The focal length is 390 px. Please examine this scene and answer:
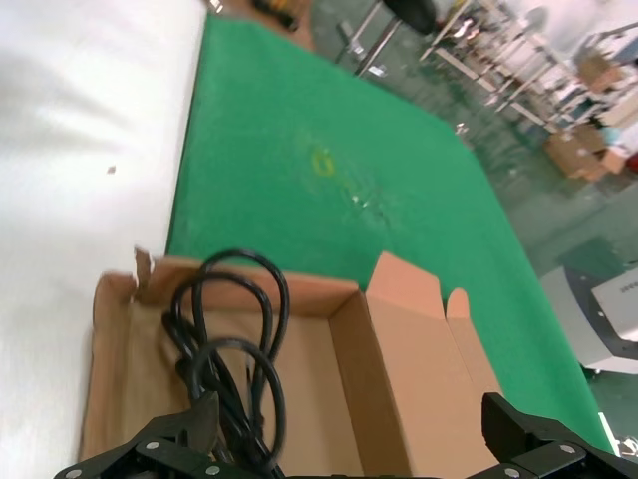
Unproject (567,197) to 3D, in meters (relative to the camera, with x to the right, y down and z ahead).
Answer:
(2.402, -0.436, 3.770)

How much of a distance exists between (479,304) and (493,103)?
447.5 centimetres

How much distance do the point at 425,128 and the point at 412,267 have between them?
0.445 metres

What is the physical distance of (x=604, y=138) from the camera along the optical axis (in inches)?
160.94

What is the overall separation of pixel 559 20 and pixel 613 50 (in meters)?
0.817

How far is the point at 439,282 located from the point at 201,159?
30.5 centimetres

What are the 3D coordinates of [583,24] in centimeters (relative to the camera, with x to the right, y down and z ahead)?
(276.5, -228.9, 406.7)

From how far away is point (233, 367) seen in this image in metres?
0.295

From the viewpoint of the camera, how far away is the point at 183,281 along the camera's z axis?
0.267 metres

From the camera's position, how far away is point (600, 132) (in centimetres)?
411.8

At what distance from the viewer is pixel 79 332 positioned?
261 millimetres

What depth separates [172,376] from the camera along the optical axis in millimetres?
268

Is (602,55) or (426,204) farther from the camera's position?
(602,55)

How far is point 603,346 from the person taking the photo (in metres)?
1.779

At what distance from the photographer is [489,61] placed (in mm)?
4163

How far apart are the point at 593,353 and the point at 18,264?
221.1cm

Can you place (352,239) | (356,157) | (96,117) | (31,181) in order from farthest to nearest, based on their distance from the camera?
(356,157)
(352,239)
(96,117)
(31,181)

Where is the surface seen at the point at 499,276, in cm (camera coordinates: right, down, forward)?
(27.7, 5.4, 60.3)

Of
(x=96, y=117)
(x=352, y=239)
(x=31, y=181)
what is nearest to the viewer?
(x=31, y=181)

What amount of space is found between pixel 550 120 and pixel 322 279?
527.1 centimetres

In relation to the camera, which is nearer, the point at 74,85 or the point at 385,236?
the point at 74,85

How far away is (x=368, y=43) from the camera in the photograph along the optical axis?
332.6cm
